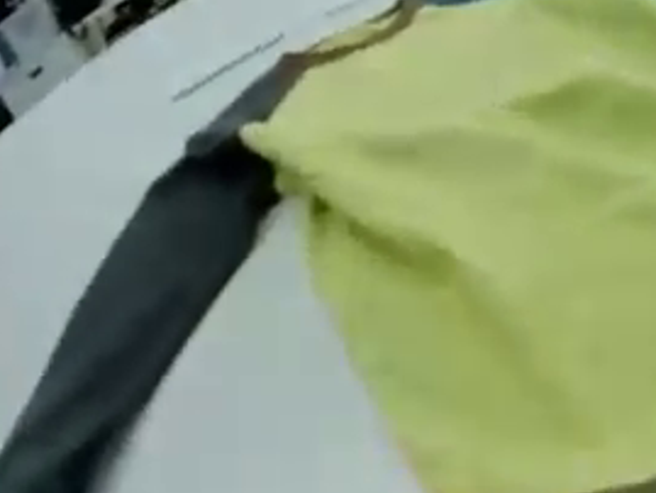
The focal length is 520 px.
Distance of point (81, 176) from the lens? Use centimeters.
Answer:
Roughly 48.1cm
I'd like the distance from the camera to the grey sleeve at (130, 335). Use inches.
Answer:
Roughly 10.6in
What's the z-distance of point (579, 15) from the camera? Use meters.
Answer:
Roughly 0.315m
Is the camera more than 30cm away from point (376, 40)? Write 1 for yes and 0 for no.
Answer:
1
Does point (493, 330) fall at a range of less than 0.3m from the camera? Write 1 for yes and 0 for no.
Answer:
1
